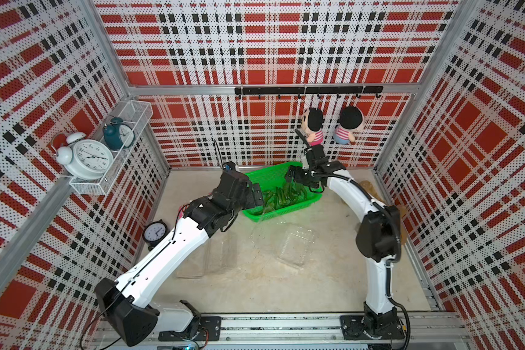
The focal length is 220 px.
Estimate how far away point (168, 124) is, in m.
1.068
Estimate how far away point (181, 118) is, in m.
1.046
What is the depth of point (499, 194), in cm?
63.6
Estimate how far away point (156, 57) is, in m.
0.835
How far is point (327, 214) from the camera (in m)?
1.034
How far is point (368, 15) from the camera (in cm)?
74.2
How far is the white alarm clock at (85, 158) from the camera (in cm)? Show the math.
Real size ≈ 12.3 cm
Opposite edges: (76, 177), (94, 139)
Apparent size = √((94 − 76)² + (177 − 139)²) = 42 px
Distance from the camera = focal length × real size ÷ apparent size = 220 × 12.3 ÷ 42 = 64.4 cm
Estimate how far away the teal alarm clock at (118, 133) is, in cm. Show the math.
Real size ≈ 11.1 cm
Opposite edges: (118, 117), (118, 149)
Apparent size = 149 − 117 = 32 px
Distance from the camera = focal length × real size ÷ apparent size = 220 × 11.1 ÷ 32 = 76.3 cm
